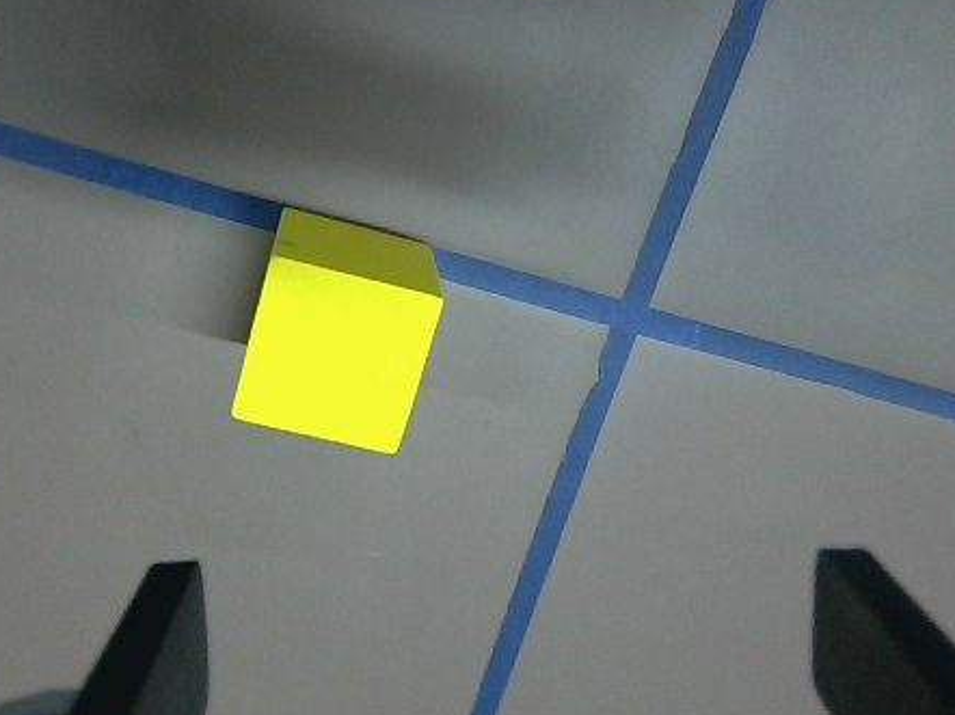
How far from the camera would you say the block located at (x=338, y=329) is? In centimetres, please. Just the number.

27.5

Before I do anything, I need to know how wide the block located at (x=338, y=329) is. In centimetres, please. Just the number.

4.9

